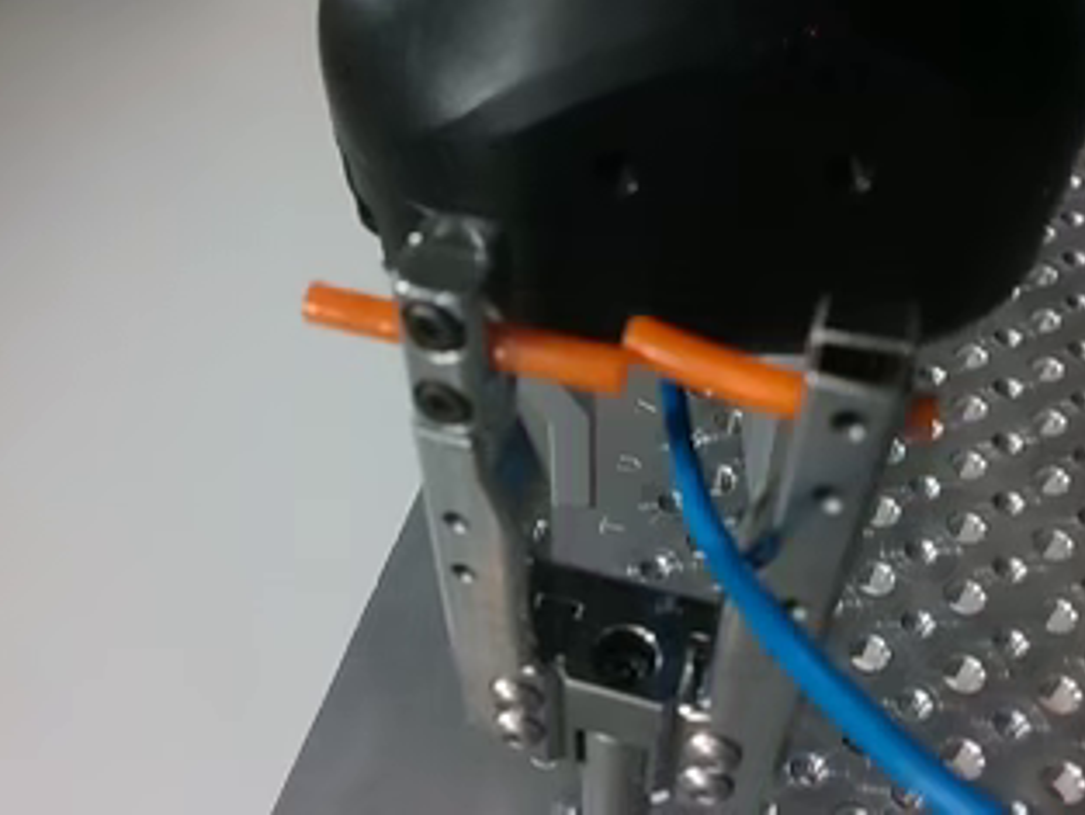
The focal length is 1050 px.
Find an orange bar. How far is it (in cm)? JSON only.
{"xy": [726, 372], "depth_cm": 6.5}
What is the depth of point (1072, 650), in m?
0.23
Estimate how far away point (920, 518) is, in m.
0.26
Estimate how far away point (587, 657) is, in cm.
9.8
